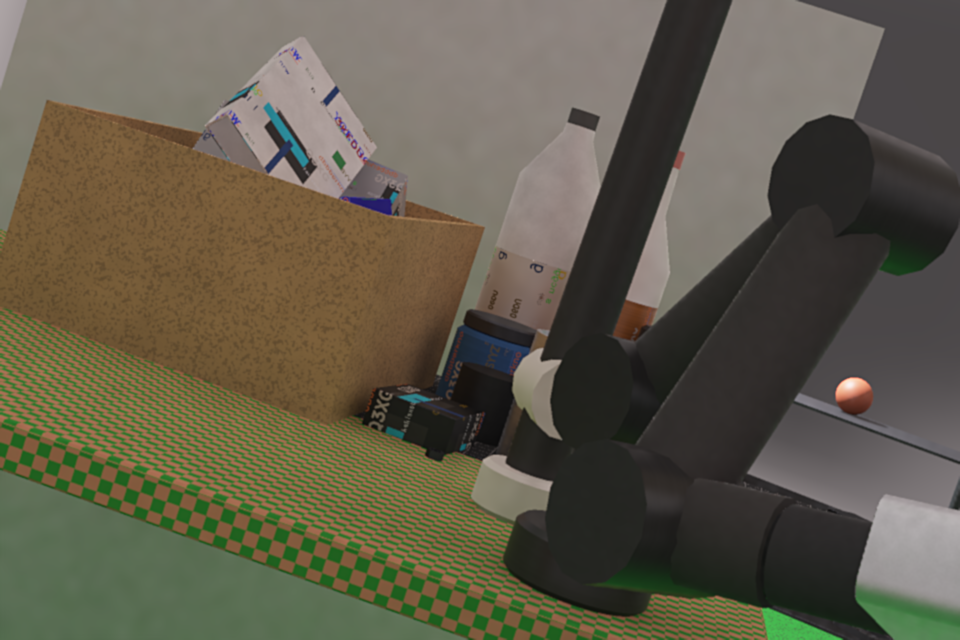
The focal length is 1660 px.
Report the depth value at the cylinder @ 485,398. 1.44 m
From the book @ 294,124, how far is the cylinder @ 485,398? 0.30 m
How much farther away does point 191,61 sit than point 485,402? 0.62 m
